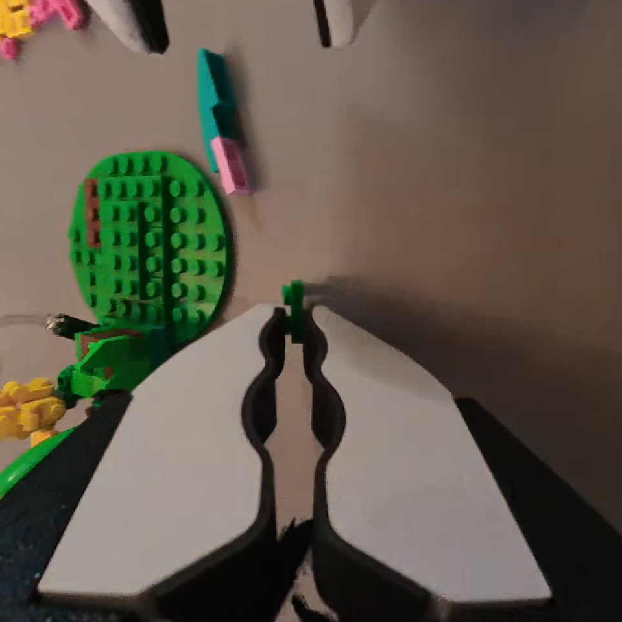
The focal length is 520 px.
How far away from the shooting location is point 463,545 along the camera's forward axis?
2.69 inches

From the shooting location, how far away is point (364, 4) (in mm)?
90

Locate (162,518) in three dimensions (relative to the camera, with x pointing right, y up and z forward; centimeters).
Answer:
(-2.1, -2.9, 7.0)

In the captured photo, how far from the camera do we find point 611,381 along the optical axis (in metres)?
0.11

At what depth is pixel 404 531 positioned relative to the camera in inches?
2.74

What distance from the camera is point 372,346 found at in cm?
11.0

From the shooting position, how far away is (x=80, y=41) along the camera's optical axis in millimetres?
190

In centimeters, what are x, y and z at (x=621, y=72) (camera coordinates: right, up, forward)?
(5.8, 4.4, 10.5)

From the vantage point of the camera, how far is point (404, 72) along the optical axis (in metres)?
0.13

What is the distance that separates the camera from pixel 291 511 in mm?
159

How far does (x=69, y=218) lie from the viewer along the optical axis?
8.08 inches
